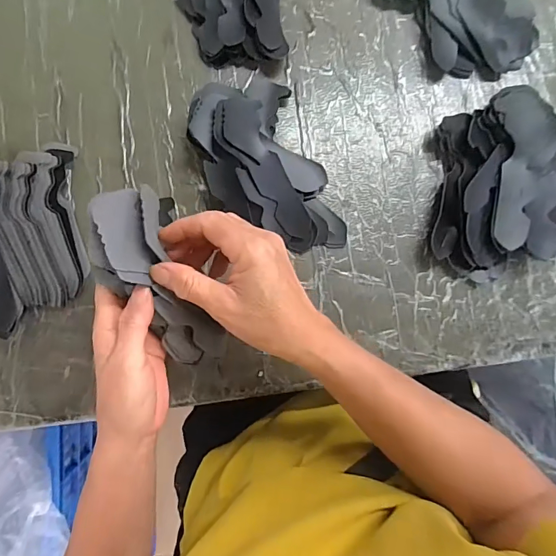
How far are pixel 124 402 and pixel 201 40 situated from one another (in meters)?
0.356

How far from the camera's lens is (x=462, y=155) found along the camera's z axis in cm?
41.2

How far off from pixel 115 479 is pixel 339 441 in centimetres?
20.0

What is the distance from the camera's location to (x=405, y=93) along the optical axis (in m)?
0.425

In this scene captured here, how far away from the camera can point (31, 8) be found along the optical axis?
395 mm

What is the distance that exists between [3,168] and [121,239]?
0.631 feet

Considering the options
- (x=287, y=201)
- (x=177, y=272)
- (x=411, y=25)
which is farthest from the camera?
(x=411, y=25)

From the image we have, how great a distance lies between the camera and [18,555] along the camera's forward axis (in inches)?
18.78

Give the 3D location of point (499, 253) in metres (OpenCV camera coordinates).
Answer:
(0.198, -0.025, 0.403)

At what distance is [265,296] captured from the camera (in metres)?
0.271

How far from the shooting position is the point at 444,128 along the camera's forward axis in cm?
41.3

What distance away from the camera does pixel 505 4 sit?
1.380 feet

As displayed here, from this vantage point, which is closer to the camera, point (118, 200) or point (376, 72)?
point (118, 200)

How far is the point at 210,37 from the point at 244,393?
1.159ft

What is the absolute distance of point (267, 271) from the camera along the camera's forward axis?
271mm

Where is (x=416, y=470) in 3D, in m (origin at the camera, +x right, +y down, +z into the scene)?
(0.102, 0.145, 0.338)

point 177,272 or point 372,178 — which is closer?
point 177,272

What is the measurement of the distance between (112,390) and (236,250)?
12.4cm

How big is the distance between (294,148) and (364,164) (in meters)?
0.072

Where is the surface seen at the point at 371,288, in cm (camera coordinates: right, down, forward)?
(8.6, 0.9, 40.9)

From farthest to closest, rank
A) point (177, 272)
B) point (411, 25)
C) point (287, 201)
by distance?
point (411, 25)
point (287, 201)
point (177, 272)

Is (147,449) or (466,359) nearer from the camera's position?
(147,449)

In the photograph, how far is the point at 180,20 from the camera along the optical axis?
0.410 metres
